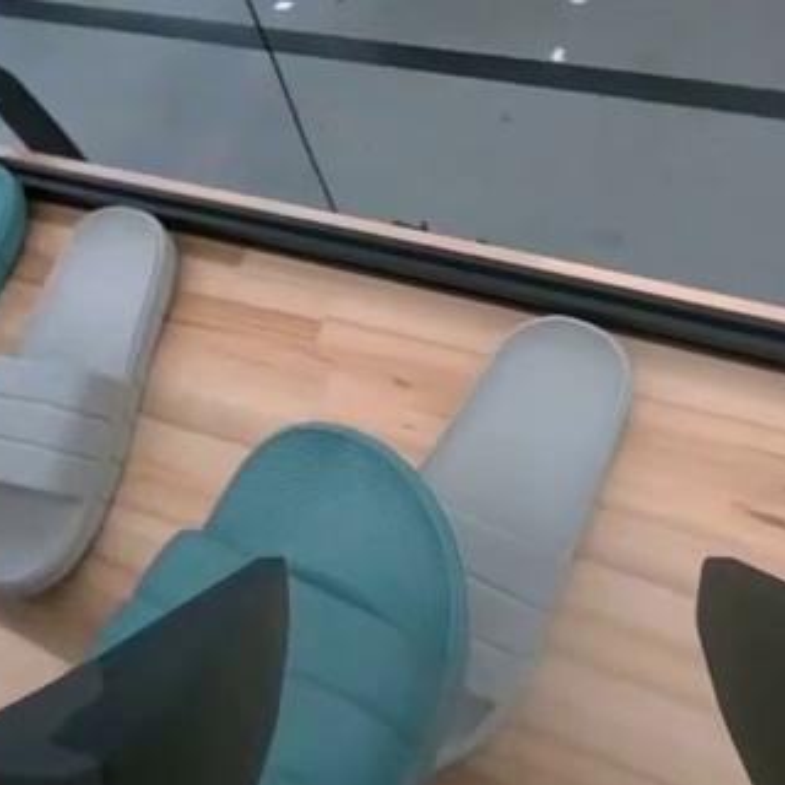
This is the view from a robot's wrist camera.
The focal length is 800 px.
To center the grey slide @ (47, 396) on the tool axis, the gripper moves 0.228 m to the left and 0.075 m down.
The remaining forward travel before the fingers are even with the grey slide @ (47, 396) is 0.332 m.
